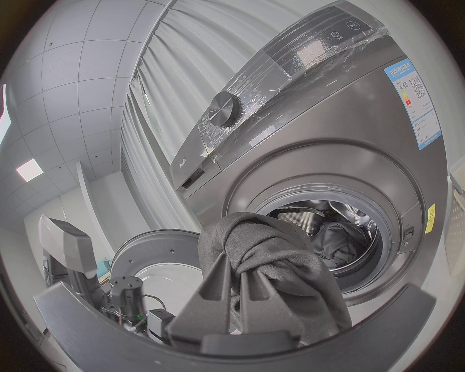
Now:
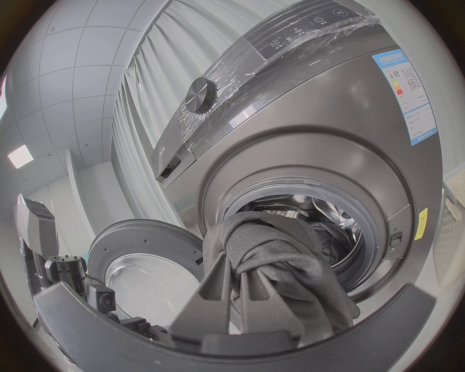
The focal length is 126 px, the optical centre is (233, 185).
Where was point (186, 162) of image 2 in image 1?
[210, 173]
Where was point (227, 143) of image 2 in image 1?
[254, 155]
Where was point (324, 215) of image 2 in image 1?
[340, 214]
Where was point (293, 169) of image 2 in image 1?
[316, 177]
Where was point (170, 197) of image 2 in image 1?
[192, 207]
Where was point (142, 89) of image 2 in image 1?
[149, 100]
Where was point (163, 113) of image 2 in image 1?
[173, 123]
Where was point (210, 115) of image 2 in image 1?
[236, 129]
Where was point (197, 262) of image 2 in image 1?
hidden
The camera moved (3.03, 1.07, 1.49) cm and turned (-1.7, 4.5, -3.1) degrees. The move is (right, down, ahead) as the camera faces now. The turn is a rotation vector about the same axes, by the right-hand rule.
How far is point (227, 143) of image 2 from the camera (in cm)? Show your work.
Match in image 1: (254, 155)
Lens distortion: small
Without the rotation = (254, 155) rotated by (1.7, -4.5, 3.1) degrees = (246, 152)
Disparity in x = 246 − 227 = 19 px
Pixels from centre = 246 − 233 = 13 px
Depth = (focal length × move right − pixels from centre × move ahead) / disparity = (126 × 3.03 − 13 × 1.49) / 19 = (381.78 − 19.37) / 19 = 362.41 / 19 = 19.1 cm
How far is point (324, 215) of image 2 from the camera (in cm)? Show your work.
Match in image 1: (340, 214)
Lens distortion: too large to triangulate
Depth ≈ 40.4 cm
